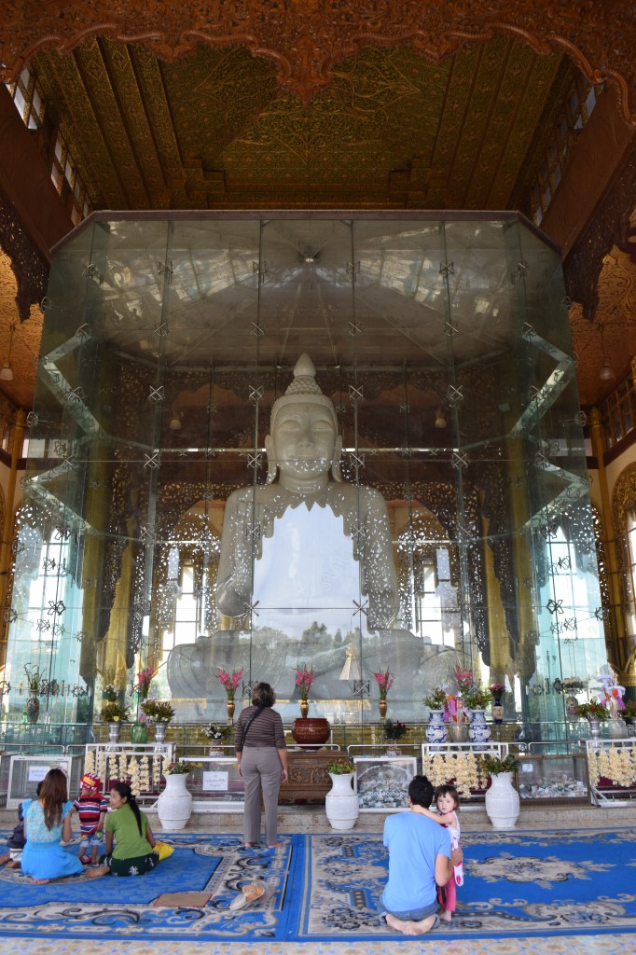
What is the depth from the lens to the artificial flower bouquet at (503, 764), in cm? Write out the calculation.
Edge pixels: (481, 765), (519, 765)
Actual size across the view ~ 22.7 cm
Size in the image = 519 - 481 = 38 px
Focal length ~ 790 px
Distance from the camera = focal length * actual size / size in the image = 790 * 22.7 / 38 = 471.9 cm
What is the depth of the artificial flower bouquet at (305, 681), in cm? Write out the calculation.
Edge pixels: (306, 665), (301, 700)
Actual size across the view ~ 27.8 cm
Size in the image = sqrt((306 - 301)**2 + (700 - 665)**2) = 35 px
Distance from the camera = focal length * actual size / size in the image = 790 * 27.8 / 35 = 627.5 cm
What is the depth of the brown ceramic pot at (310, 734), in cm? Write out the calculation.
Edge pixels: (291, 732), (330, 732)
Actual size across the view ~ 27.5 cm
Size in the image = 330 - 291 = 39 px
Distance from the camera = focal length * actual size / size in the image = 790 * 27.5 / 39 = 557.1 cm
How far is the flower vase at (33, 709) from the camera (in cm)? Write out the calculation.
Edge pixels: (34, 694), (31, 724)
Actual size across the view ~ 23.3 cm
Size in the image = sqrt((34 - 31)**2 + (724 - 694)**2) = 30 px
Distance from the camera = focal length * actual size / size in the image = 790 * 23.3 / 30 = 613.6 cm
